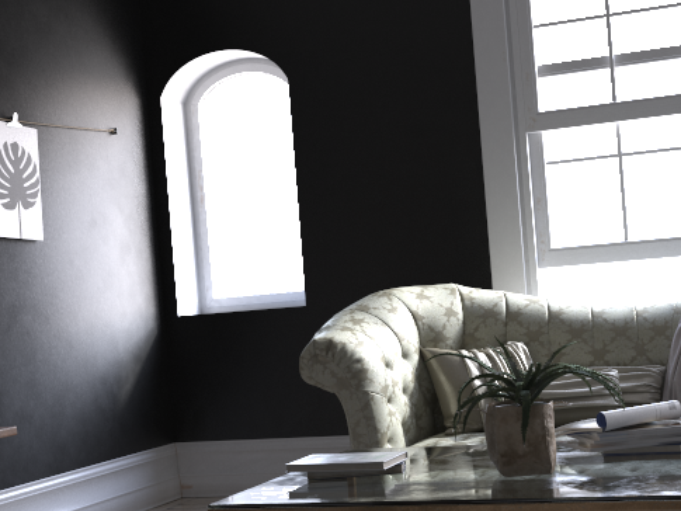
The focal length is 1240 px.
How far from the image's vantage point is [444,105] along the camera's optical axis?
687 cm

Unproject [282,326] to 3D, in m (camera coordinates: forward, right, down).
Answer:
(7.20, -0.33, 0.41)

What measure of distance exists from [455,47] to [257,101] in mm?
1394

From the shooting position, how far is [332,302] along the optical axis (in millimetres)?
7097

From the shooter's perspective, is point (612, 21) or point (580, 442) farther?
point (612, 21)

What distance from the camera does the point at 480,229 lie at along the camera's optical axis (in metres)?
6.80

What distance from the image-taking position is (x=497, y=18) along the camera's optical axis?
21.8 feet

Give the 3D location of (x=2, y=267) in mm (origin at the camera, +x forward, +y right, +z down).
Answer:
(6013, -1630, 59)

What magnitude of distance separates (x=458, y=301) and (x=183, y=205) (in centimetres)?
227

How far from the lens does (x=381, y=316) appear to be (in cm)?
572

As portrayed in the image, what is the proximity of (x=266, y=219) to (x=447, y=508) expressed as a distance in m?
4.69

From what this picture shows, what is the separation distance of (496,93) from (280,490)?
3.66 meters

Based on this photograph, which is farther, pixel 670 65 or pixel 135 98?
pixel 135 98

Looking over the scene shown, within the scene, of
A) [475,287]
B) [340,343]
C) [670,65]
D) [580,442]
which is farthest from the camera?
[475,287]

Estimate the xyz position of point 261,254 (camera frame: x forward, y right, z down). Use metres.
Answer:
(7.62, -0.48, 0.00)

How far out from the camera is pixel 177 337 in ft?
24.4

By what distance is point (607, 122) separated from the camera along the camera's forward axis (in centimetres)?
646

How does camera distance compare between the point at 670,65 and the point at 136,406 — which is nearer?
the point at 670,65

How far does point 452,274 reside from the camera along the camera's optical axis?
685 centimetres

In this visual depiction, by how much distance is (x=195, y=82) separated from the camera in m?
7.73

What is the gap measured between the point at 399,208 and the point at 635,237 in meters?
1.31

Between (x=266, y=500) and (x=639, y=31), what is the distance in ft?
13.2

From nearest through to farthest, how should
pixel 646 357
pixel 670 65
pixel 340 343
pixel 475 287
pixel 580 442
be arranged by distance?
pixel 580 442
pixel 340 343
pixel 646 357
pixel 670 65
pixel 475 287
